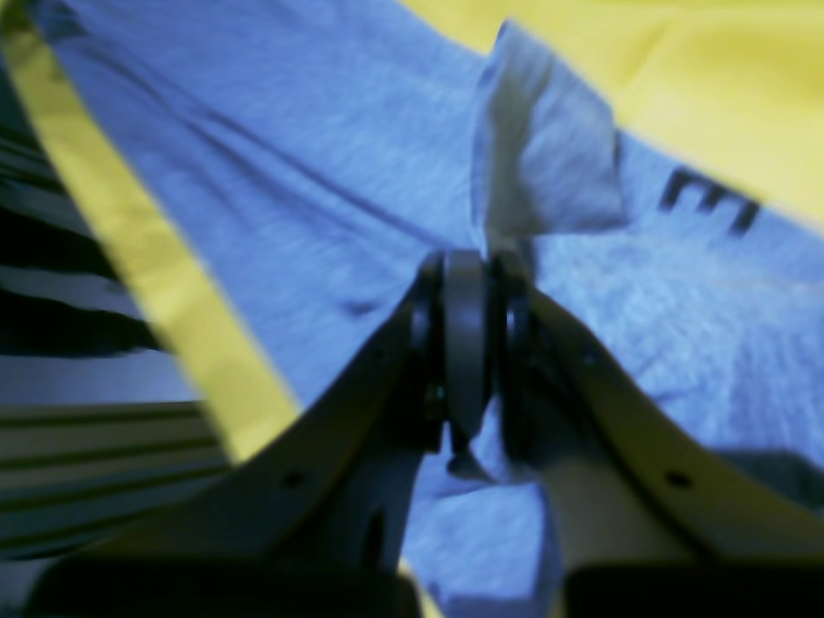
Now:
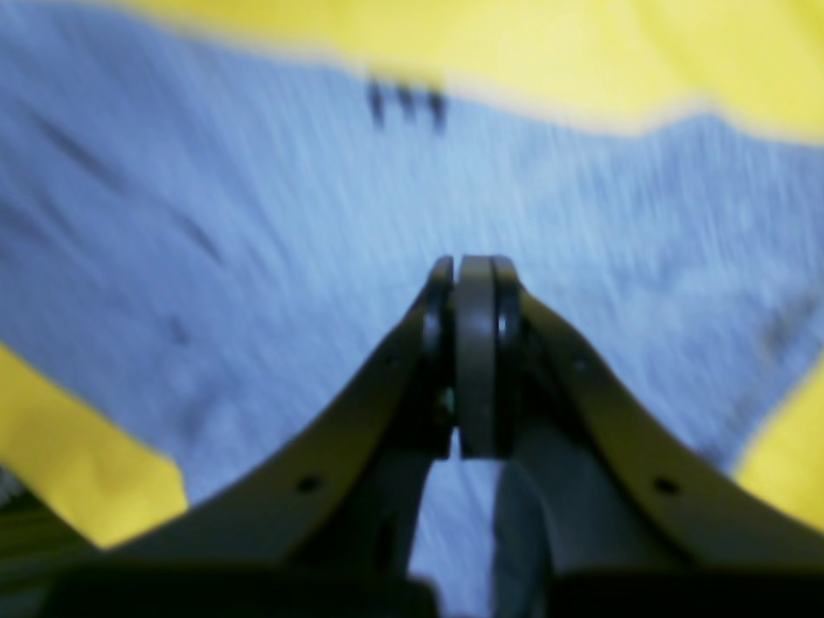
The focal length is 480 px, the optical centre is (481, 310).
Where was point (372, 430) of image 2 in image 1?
on the gripper
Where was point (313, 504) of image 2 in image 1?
on the gripper
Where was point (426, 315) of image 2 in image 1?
on the gripper
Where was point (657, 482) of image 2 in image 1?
on the gripper
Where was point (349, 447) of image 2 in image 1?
on the gripper
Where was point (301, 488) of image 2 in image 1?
on the gripper
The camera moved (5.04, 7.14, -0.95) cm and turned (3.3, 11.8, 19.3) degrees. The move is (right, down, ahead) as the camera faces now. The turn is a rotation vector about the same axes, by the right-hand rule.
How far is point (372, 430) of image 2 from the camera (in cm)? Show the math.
Same point in image 1: it moves with the camera, so can't triangulate
Depth: about 6.9 cm
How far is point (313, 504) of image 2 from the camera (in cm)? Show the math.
Same point in image 1: it moves with the camera, so can't triangulate
Depth: about 5.5 cm
